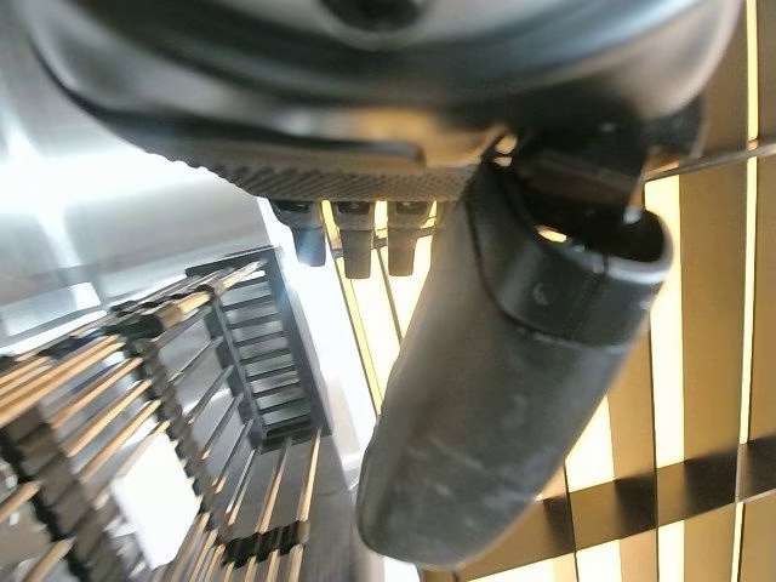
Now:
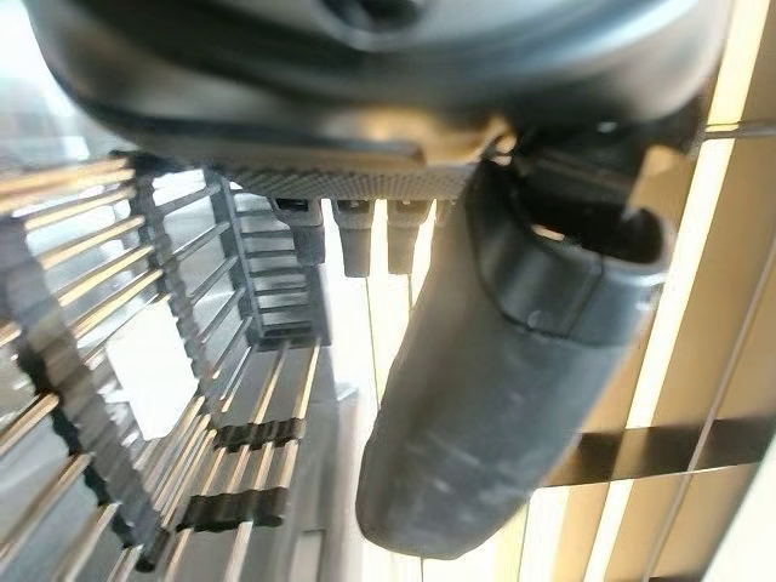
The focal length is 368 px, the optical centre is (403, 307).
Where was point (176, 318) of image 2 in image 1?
[175, 442]
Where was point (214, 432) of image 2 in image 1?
[221, 547]
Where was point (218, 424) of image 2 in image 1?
[225, 539]
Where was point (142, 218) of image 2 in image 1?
[140, 359]
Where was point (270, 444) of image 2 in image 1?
[276, 552]
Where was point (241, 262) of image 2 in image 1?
[238, 369]
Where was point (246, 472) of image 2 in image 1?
out of view
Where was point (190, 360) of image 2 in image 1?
[192, 480]
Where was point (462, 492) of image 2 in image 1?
on the gripper
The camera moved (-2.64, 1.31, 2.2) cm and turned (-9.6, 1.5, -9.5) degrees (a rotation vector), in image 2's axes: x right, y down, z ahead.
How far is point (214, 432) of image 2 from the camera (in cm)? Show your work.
In image 1: (221, 547)
Lens distortion: small
With the camera's turn undone = (221, 547) rotated by (9.6, -1.5, 9.5) degrees = (194, 439)
Shift in x = 194 - 214 = -20 px
Pixels from centre = 194 - 403 = -209 px
Depth = (focal length * move right - pixels from centre * move ahead) / shift = (368 * (-2.64) - (-209) * 2.2) / (-20) = (-971.52 - (-459.8)) / (-20) = -511.72 / (-20) = 25.6 cm
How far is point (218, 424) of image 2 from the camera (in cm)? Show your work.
In image 1: (225, 539)
Lens distortion: small
With the camera's turn undone = (225, 539) rotated by (9.6, -1.5, 9.5) degrees = (199, 433)
Shift in x = 199 - 218 = -19 px
Pixels from centre = 199 - 403 = -204 px
Depth = (focal length * move right - pixels from centre * move ahead) / shift = (368 * (-2.64) - (-204) * 2.2) / (-19) = (-971.52 - (-448.8)) / (-19) = -522.72 / (-19) = 27.5 cm
